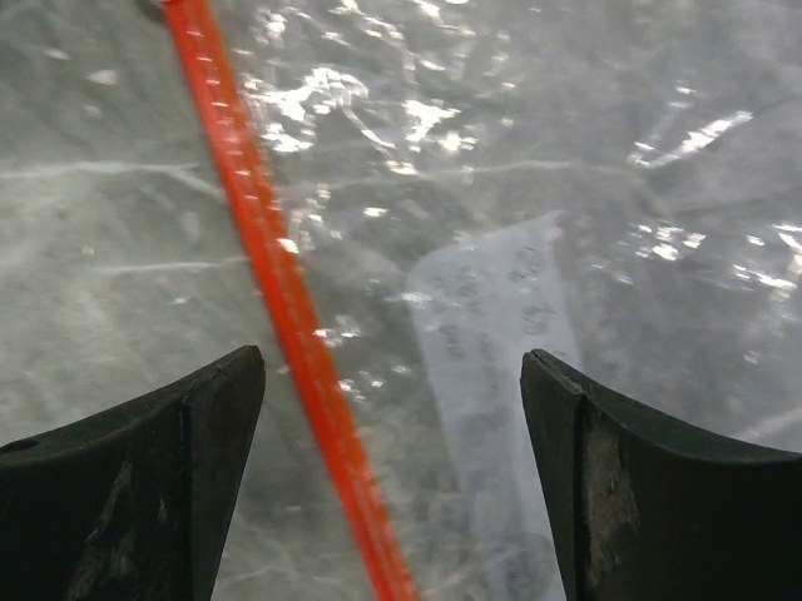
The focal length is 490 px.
- fingertips to the orange strip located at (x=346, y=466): 44 mm
